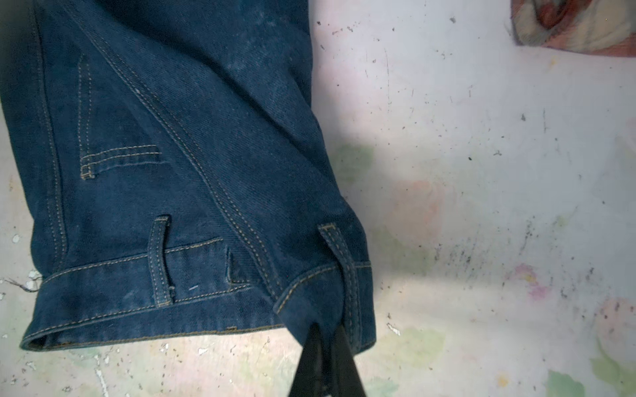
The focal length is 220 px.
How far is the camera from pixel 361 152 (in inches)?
7.04

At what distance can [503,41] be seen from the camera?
0.18 meters

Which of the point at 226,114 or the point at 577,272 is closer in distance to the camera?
the point at 226,114

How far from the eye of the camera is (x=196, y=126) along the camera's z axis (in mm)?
139

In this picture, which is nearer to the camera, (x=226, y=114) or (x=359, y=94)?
(x=226, y=114)

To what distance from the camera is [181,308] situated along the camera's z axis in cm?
16.7

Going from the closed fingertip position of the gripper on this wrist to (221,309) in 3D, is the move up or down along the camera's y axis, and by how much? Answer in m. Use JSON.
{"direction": "down", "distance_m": 0.021}

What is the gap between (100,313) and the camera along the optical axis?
0.537 ft

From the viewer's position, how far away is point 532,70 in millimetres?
174

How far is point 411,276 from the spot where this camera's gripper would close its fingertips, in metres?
0.10

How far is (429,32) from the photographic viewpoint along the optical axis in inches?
7.13

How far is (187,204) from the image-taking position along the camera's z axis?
0.548 ft

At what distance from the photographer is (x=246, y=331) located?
0.566ft

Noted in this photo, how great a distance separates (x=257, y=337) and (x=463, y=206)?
18.5 cm

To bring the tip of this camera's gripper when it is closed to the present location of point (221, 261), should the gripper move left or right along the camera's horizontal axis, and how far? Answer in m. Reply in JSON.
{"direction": "left", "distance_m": 0.074}

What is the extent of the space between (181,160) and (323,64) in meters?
0.13

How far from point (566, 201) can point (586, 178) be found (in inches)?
0.88

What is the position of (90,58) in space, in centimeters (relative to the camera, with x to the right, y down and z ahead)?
(-17.9, -10.7, 17.2)

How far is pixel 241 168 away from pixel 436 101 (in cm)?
15.6

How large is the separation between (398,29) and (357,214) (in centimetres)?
14.6

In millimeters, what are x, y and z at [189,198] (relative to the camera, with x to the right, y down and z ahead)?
(-99, -6, 166)

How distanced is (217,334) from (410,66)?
0.823ft

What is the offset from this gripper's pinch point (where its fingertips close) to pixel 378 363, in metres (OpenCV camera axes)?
(0.043, 0.059, 0.074)

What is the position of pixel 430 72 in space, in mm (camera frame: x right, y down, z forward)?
(86, -101, 179)

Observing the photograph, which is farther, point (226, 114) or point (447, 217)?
point (447, 217)
